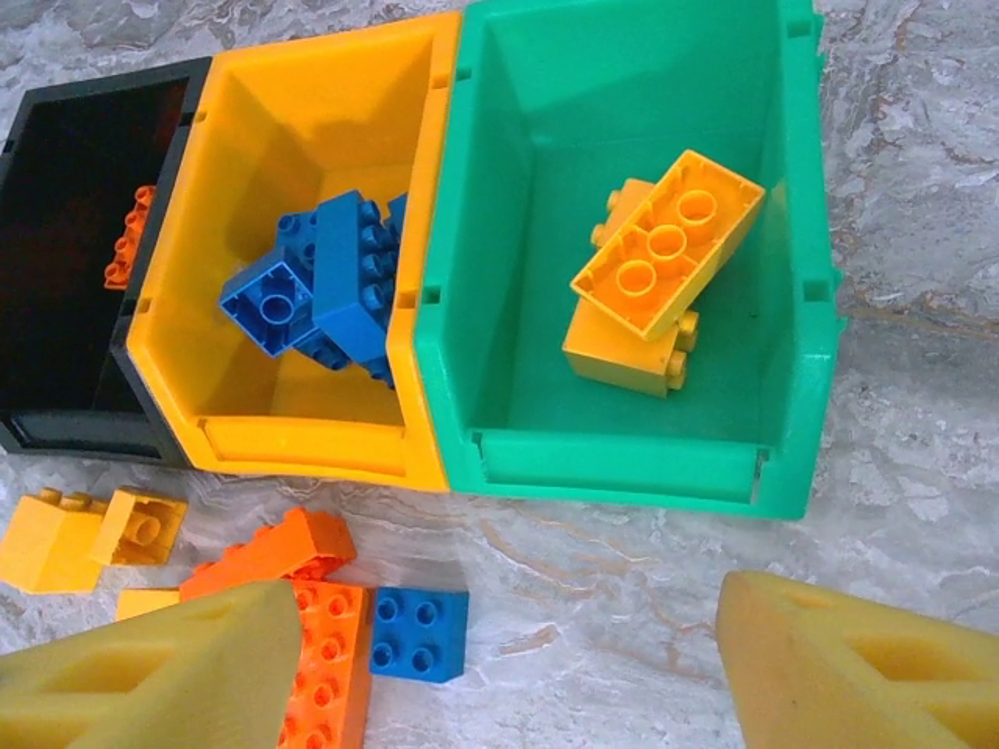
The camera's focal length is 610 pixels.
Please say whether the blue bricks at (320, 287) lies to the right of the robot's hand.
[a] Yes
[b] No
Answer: b
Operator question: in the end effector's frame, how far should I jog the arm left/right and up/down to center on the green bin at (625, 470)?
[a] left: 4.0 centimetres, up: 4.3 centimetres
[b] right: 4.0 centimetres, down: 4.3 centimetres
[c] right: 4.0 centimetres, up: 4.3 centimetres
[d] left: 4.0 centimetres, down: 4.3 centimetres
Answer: b
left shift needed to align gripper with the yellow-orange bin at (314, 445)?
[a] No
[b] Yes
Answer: b
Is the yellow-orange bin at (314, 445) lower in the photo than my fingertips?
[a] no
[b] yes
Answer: a
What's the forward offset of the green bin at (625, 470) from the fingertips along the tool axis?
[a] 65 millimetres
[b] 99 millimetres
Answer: b
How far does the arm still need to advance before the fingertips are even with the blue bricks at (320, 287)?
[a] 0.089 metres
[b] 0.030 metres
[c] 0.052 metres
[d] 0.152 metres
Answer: d
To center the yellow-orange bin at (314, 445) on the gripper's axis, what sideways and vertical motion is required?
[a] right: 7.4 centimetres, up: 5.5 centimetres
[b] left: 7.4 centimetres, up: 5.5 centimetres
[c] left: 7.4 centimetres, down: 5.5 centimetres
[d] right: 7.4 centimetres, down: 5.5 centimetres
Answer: c
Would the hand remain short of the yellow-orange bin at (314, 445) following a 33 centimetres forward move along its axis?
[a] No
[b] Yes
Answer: a
